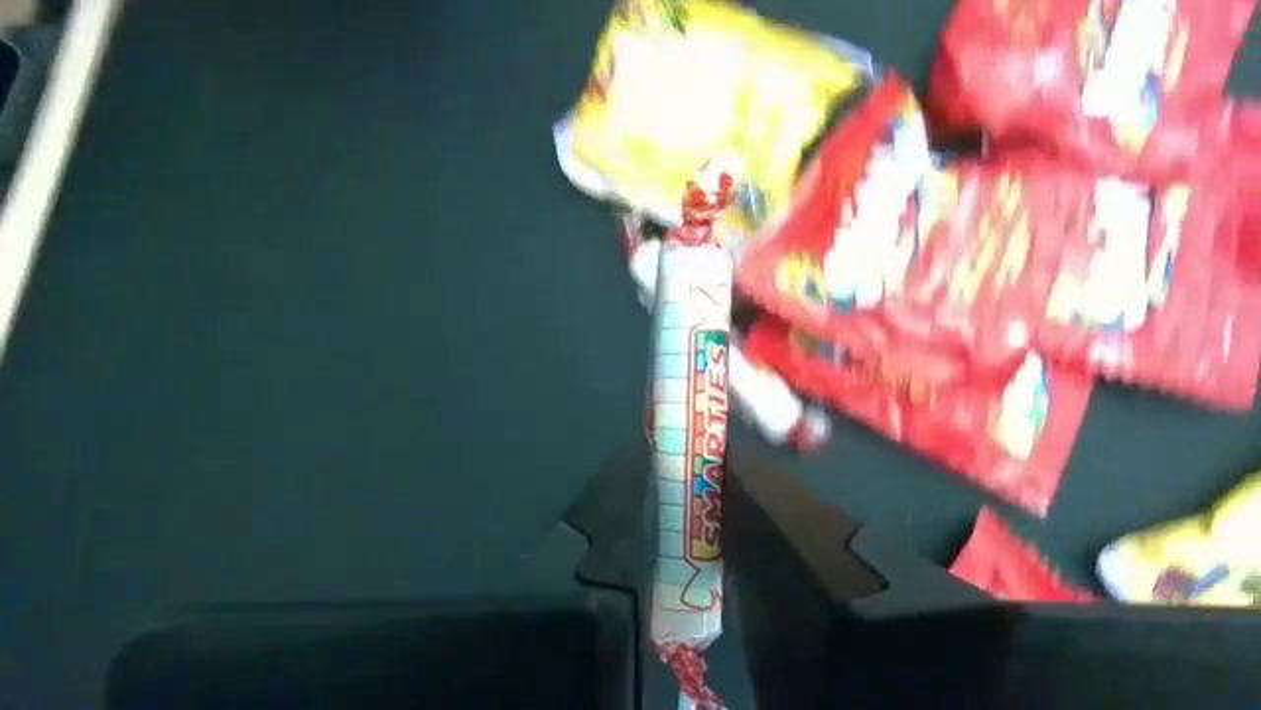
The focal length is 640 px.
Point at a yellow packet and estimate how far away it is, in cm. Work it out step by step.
Position in the image: (716, 81)
Opposite edges: (593, 68), (803, 152)
Size in the image = sqrt((803 - 593)^2 + (152 - 68)^2) = 226 px
True size ≈ 6.8 cm
Distance from the camera = focal length * true size / size in the image = 640 * 6.8 / 226 = 19.3 cm
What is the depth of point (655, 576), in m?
0.089
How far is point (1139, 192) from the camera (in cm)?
16.4
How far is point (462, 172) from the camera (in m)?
0.202
